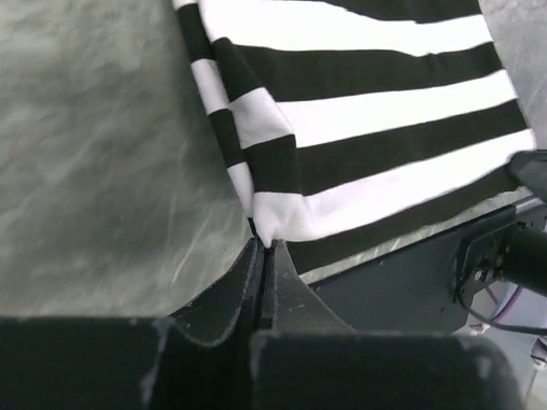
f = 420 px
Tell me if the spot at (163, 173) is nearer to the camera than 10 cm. No.
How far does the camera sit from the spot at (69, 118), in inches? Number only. 6.2
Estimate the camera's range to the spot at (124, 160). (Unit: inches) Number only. 6.9
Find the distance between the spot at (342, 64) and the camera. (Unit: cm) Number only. 19.5
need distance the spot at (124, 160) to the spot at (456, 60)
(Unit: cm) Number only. 19.5
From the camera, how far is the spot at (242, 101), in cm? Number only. 15.7
